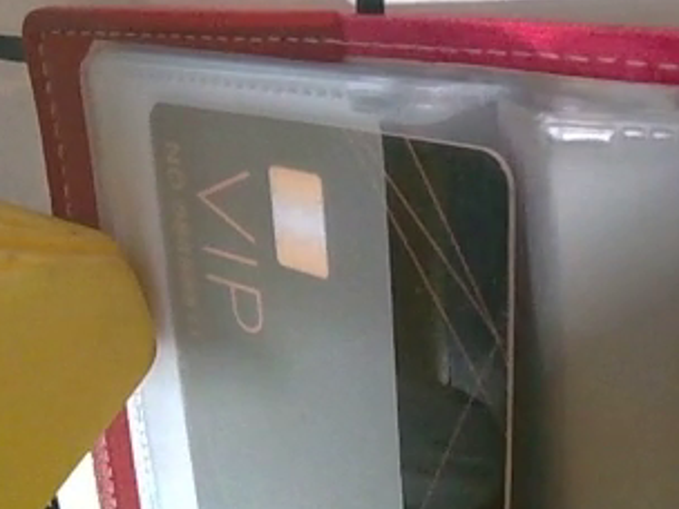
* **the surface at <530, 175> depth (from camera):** 7.5 centimeters
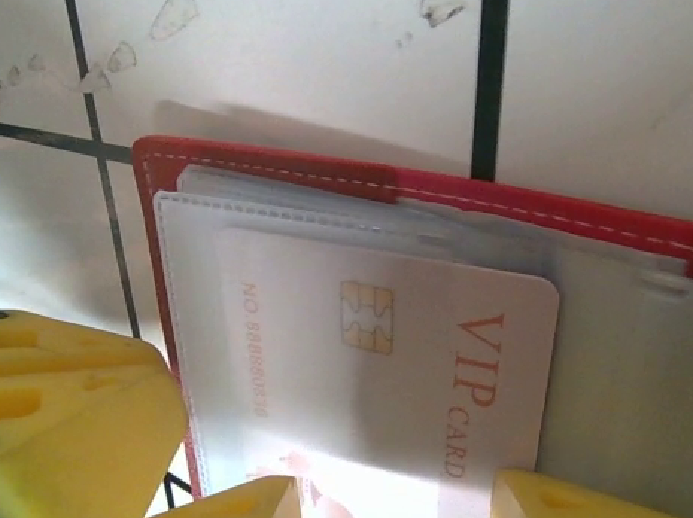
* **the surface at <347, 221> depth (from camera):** 9.1 centimeters
